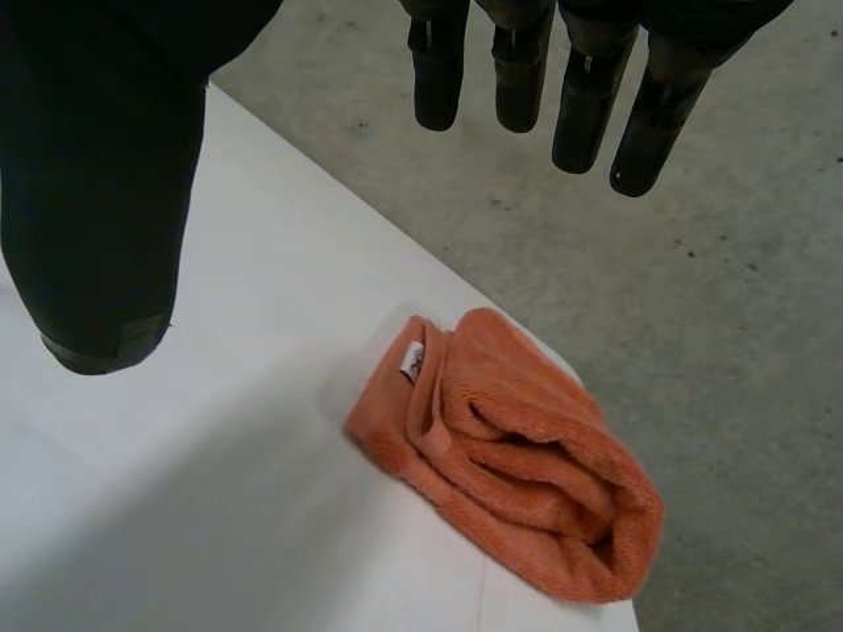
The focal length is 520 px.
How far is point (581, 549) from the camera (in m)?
0.324
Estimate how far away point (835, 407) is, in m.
0.669
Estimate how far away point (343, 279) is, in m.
0.468
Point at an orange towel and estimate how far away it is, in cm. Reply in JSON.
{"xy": [514, 456], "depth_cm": 30.8}
